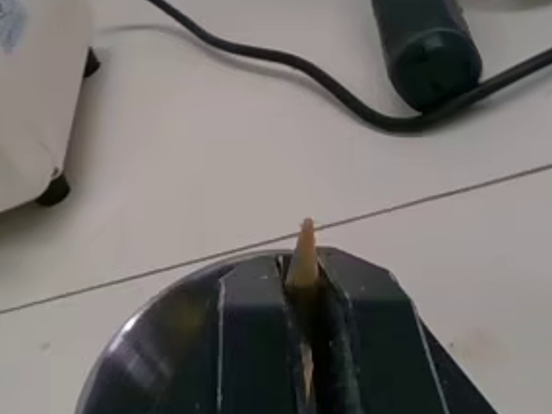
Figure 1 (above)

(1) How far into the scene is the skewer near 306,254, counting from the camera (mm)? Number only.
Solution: 94
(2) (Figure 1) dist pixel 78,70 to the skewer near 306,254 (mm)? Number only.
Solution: 327
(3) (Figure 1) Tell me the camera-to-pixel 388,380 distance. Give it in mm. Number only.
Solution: 68
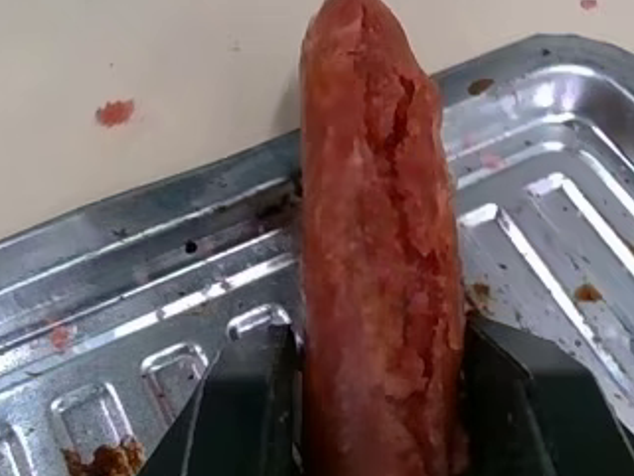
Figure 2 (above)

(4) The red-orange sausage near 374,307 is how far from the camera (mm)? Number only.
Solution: 83
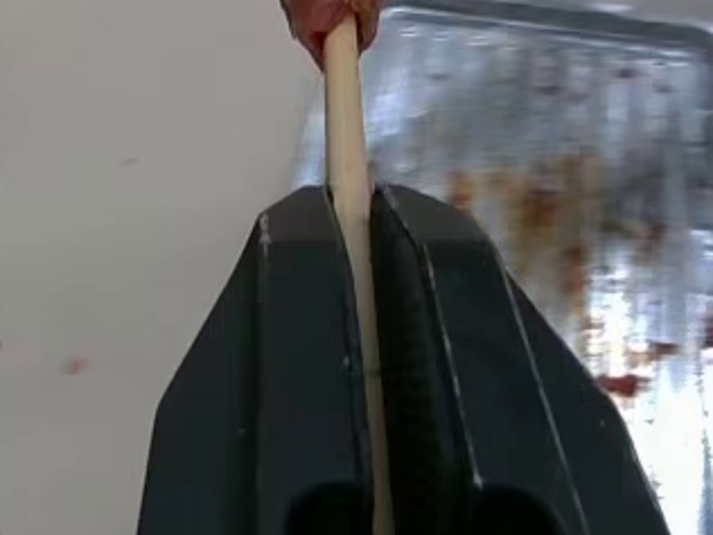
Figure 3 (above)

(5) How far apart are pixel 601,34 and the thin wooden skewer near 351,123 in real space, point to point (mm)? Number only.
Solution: 235
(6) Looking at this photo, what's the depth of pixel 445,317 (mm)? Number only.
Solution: 71
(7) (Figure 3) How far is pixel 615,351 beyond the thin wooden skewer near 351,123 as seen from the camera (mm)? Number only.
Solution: 146
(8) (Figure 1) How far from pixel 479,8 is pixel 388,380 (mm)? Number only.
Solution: 311
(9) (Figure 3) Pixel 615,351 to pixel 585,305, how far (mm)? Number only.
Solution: 16
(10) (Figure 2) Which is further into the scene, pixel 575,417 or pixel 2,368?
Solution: pixel 2,368
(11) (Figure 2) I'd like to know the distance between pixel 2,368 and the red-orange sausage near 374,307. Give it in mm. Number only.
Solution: 60
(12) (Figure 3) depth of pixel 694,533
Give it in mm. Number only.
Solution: 228
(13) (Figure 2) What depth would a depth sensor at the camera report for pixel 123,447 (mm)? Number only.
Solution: 106
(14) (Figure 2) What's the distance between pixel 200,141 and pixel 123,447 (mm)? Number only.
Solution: 57
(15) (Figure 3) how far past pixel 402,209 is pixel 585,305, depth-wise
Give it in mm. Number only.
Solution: 177
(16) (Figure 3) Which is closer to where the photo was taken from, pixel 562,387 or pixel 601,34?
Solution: pixel 562,387
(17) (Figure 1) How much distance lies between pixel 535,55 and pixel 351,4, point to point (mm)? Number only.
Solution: 118
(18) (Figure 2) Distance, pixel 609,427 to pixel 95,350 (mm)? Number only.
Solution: 75
